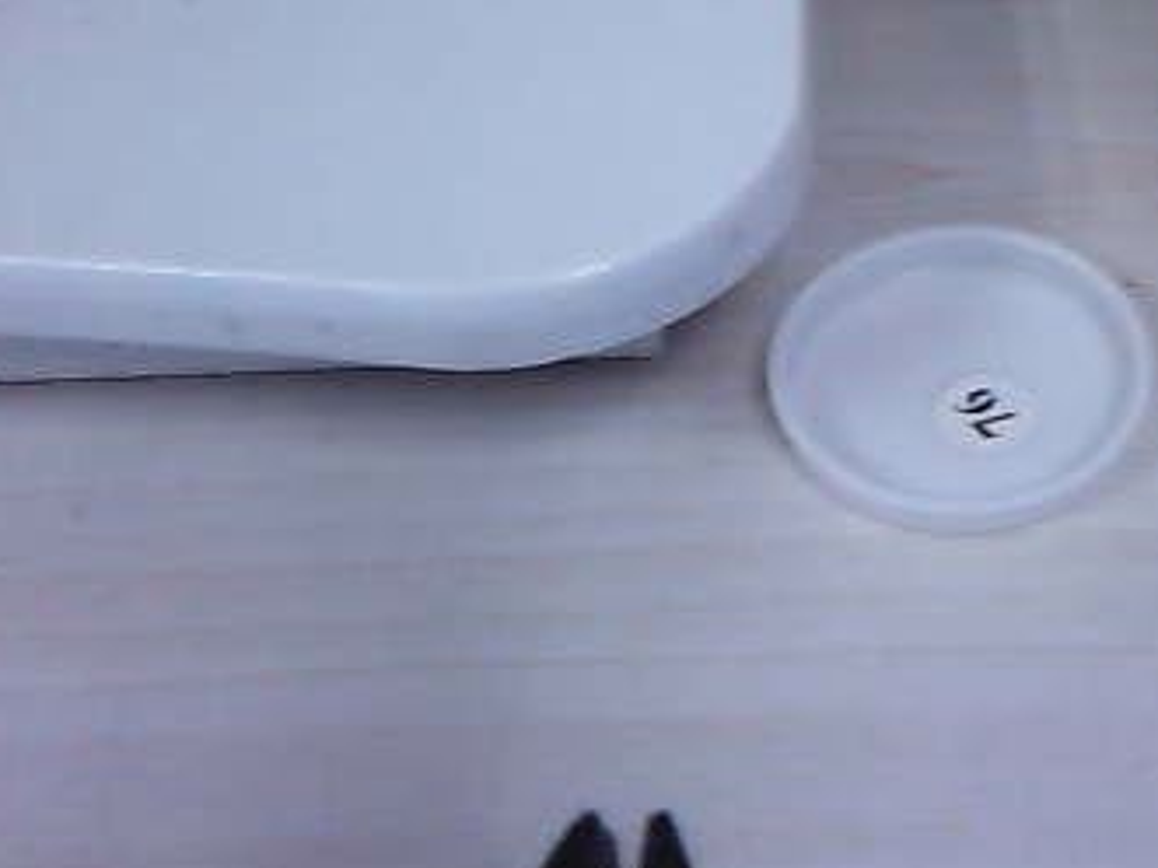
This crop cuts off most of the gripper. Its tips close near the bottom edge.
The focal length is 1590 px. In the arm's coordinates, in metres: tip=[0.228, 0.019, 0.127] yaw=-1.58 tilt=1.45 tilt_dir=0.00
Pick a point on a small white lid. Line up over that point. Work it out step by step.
Small white lid: pixel (960, 369)
Going straight down, the gripper lands: below the picture
Gap right in the picture ~ 0.030 m
Gap up in the picture ~ 0.160 m
Picture right, in the arm's axes = (cos(yaw), sin(yaw)) = (cos(-1.58), sin(-1.58)) = (-0.009, -1.000)
Picture up, in the arm's axes = (-sin(yaw), cos(yaw)) = (1.000, -0.009)
Move = gap right * picture right + gap up * picture up = 0.030 * (-0.009, -1.000) + 0.160 * (1.000, -0.009) = (0.160, -0.031) m
New position = tip + move = (0.228, 0.019) + (0.160, -0.031) = (0.388, -0.012) m
Length of the move = sqrt(0.160**2 + (-0.031)**2) = 0.163 m
Lined up already (within 0.02 m)? 0.163 >= 0.02, so no
